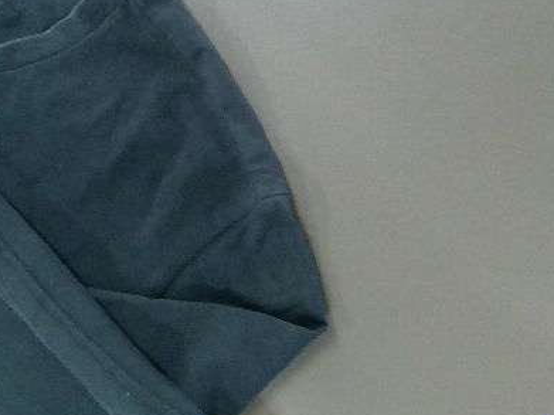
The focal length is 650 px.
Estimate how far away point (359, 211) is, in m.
0.292
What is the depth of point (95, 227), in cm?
33.2
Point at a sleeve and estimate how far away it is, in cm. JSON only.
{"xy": [242, 308], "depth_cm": 30.4}
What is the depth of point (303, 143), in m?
0.302
